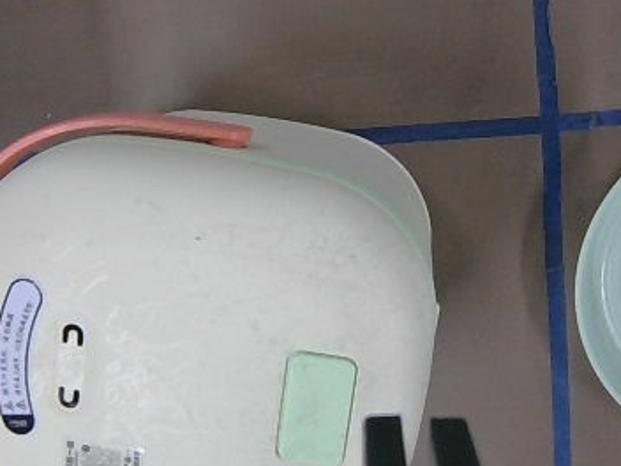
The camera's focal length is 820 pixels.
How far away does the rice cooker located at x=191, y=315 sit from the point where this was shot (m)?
About 0.303 m.
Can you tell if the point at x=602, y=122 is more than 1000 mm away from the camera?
no
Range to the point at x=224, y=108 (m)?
0.471 m, roughly.
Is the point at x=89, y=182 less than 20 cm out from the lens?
no
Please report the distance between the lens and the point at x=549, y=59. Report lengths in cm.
About 43.2 cm.
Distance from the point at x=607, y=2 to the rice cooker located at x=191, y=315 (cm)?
About 27.8 cm, straight-line.
